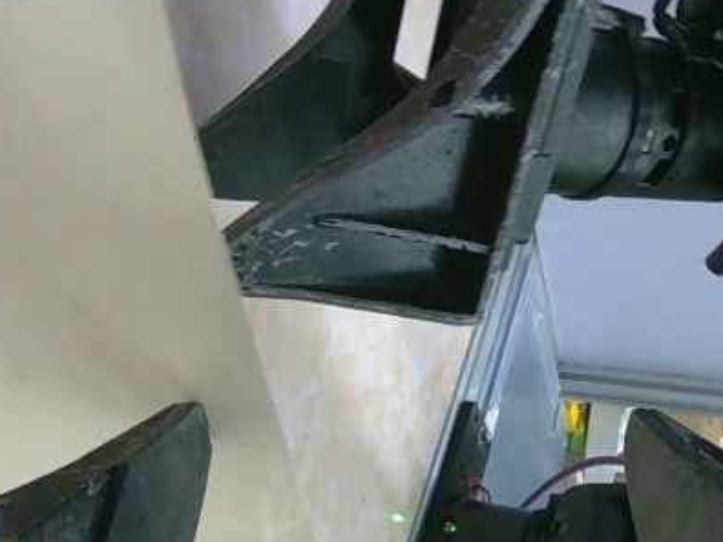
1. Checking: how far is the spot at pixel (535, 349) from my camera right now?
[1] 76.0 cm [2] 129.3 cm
1
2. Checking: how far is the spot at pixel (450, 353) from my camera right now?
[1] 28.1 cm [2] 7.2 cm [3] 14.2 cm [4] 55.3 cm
4
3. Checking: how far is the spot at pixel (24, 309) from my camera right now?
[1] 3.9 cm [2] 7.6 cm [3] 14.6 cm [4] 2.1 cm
3
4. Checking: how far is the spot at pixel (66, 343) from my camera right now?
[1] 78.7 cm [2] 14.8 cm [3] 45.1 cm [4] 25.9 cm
2
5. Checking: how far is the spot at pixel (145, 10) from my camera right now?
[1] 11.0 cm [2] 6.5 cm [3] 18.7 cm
1
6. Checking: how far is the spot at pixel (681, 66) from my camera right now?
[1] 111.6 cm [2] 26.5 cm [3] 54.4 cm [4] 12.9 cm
2
